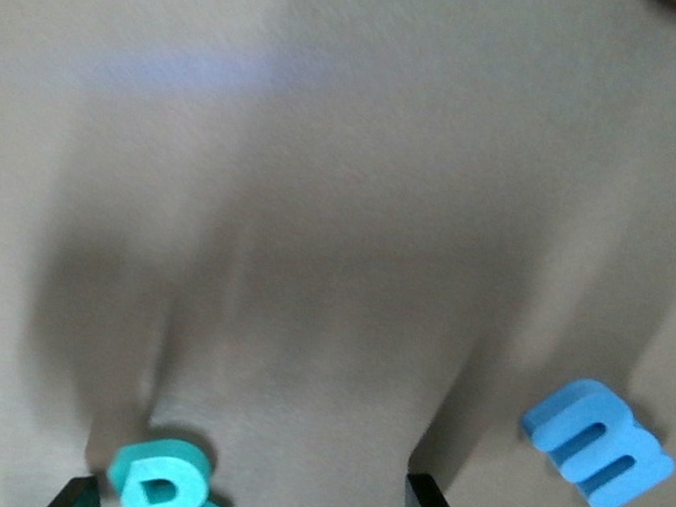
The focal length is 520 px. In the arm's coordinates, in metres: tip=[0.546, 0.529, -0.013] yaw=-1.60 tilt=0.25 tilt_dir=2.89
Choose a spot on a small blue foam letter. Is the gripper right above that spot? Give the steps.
Small blue foam letter: pixel (158, 478)
Spot straight below the gripper: (253, 482)
Error right in the image ≈ -0.023 m
Error up in the image ≈ 0.016 m
Image right, in the arm's axes = (cos(yaw), sin(yaw)) = (cos(-1.60), sin(-1.60)) = (-0.029, -1.000)
Image up, in the arm's axes = (-sin(yaw), cos(yaw)) = (1.000, -0.029)
Move = error right × image right + error up × image up = -0.023 × (-0.029, -1.000) + 0.016 × (1.000, -0.029) = (0.017, 0.023) m
New position = tip + move = (0.546, 0.529) + (0.017, 0.023) = (0.563, 0.552) m
Length of the move = √(0.017² + 0.023²) = 0.029 m
Lined up (within 0.02 m)? 0.029 ≥ 0.02, so no
